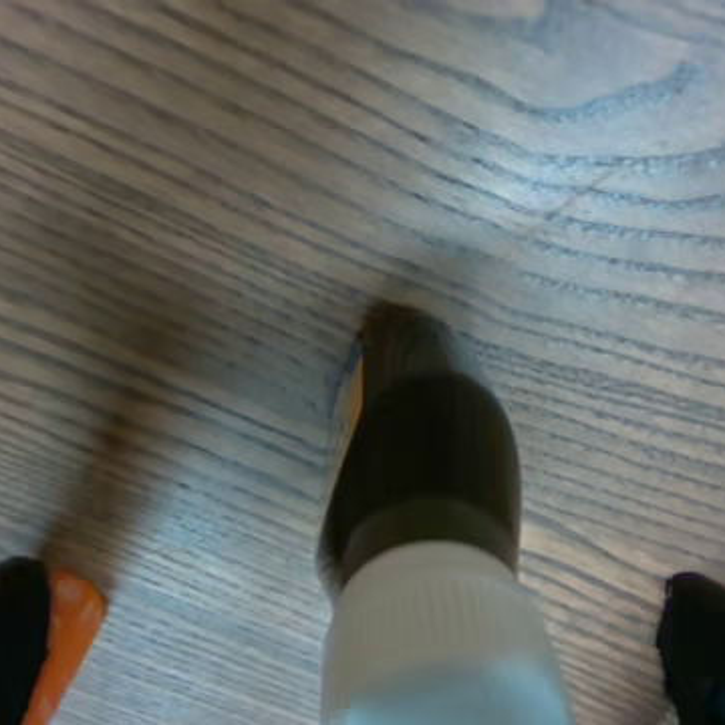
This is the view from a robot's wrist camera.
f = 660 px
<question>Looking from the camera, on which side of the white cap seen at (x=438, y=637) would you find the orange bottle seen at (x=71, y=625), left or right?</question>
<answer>left</answer>
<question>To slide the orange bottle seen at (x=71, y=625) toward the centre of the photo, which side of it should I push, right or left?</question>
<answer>left</answer>
